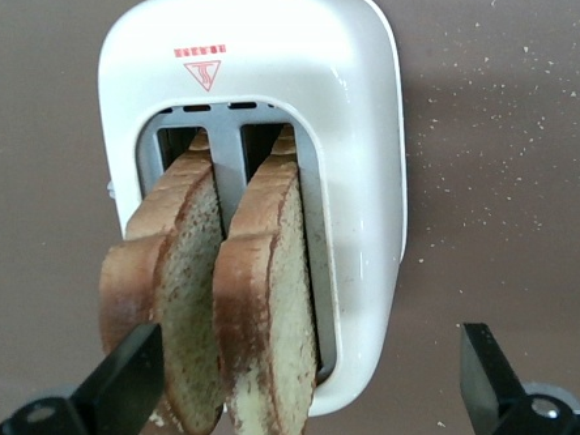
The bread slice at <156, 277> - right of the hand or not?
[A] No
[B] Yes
A
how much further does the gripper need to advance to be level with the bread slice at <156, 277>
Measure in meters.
0.015 m
